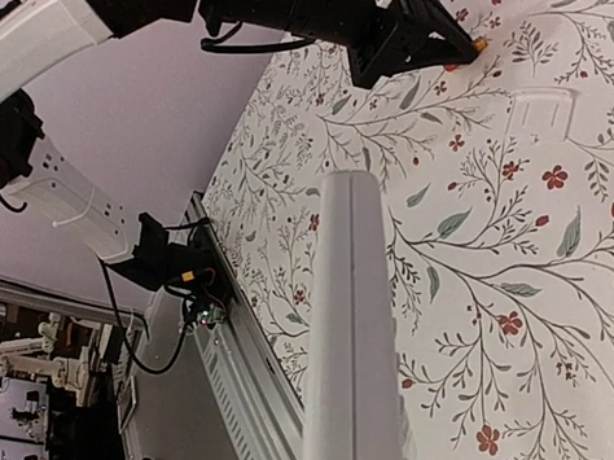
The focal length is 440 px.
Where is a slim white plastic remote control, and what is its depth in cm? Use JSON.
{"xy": [350, 342], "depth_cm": 7.8}
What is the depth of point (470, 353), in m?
0.276
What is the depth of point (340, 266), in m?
0.091
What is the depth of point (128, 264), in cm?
52.6
